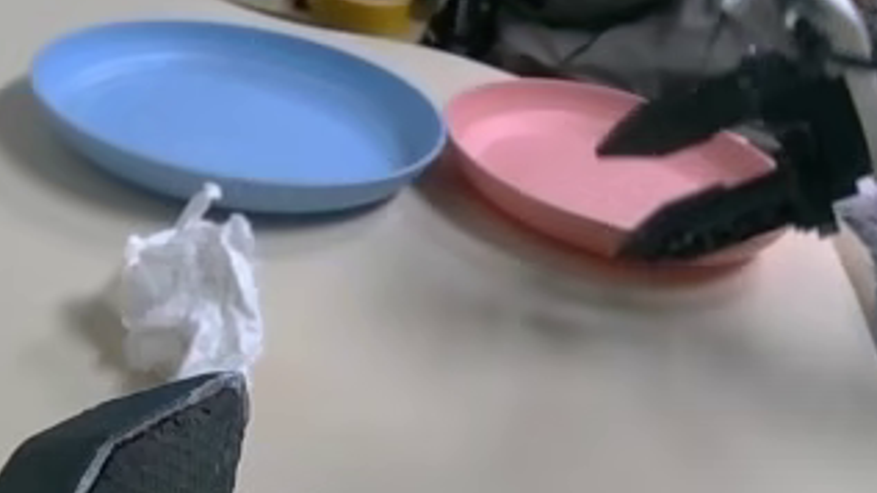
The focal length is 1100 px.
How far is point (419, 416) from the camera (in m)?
0.372
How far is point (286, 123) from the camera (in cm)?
54.7
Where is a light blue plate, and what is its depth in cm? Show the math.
Position in the image: (178, 103)
Edges: (34, 76), (435, 157)
Span in the image = sqrt((435 - 34)**2 + (157 - 76)**2) = 409 px
Actual span ~ 18.2 cm
Depth = focal length * actual span / span in the image = 1100 * 18.2 / 409 = 48.9 cm
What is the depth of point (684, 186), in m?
0.606
